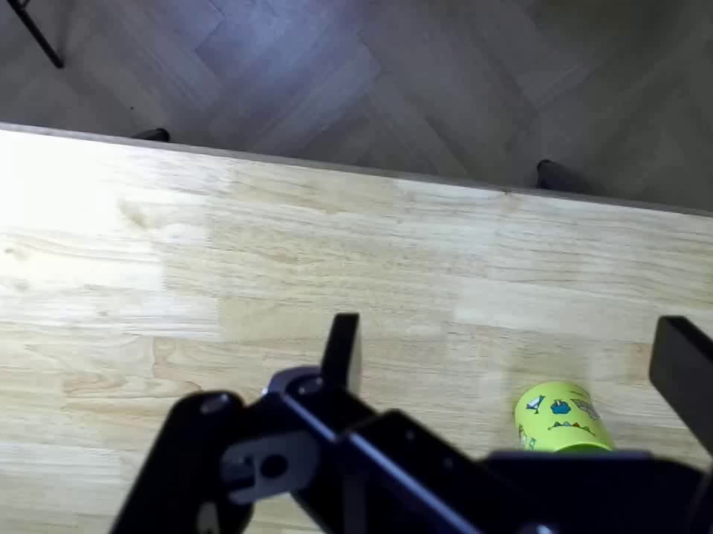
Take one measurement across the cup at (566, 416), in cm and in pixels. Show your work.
Actual size ~ 8.4 cm
Edges: (515, 416), (599, 416)
Size in pixels = 599 - 515 = 84 px
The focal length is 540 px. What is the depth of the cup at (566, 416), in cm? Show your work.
Depth = focal length * actual size / size in pixels = 540 * 8.4 / 84 = 54.0 cm
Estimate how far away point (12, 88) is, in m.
1.350
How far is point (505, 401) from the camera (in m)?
0.585
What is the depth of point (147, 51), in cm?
132.4
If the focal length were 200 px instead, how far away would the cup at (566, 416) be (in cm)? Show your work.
Depth = focal length * actual size / size in pixels = 200 * 8.4 / 84 = 20.0 cm
